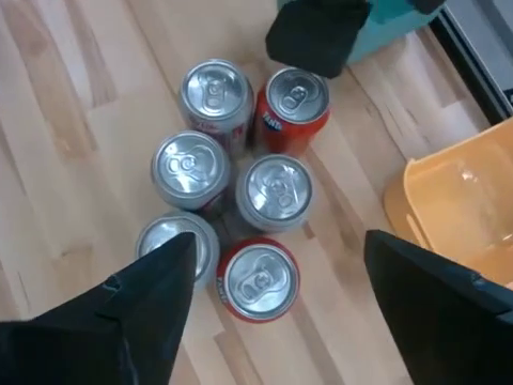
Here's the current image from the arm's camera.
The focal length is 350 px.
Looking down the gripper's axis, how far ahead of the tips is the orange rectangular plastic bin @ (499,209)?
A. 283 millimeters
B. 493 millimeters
A. 283 millimeters
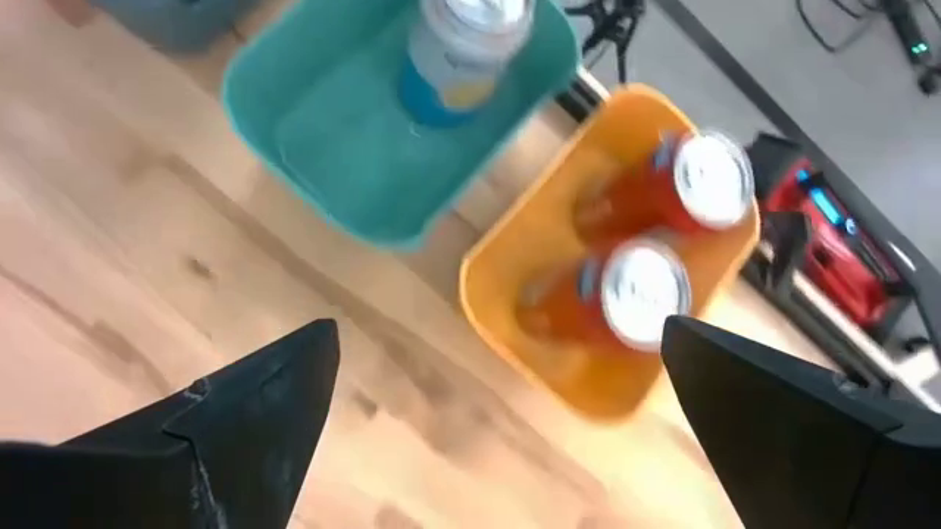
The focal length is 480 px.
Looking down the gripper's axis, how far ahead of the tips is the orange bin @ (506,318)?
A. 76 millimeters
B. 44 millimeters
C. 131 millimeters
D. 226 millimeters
D. 226 millimeters
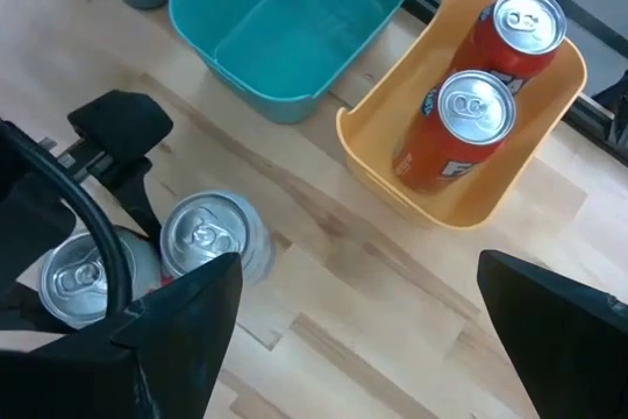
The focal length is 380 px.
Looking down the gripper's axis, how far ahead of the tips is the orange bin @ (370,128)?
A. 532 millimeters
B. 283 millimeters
B. 283 millimeters
